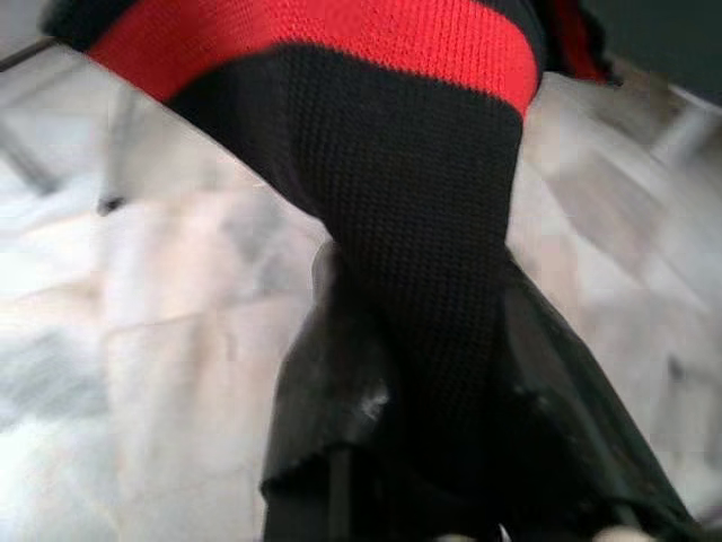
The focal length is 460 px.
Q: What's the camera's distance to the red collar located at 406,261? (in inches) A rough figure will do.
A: 2 inches
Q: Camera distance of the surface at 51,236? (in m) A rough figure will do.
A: 0.86 metres
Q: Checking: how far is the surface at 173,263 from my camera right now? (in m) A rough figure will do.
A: 0.85 metres
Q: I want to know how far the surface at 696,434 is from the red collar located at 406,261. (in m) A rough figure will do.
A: 1.01 metres
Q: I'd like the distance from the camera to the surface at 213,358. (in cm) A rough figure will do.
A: 78 centimetres
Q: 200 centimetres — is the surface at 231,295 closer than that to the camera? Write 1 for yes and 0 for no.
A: 1
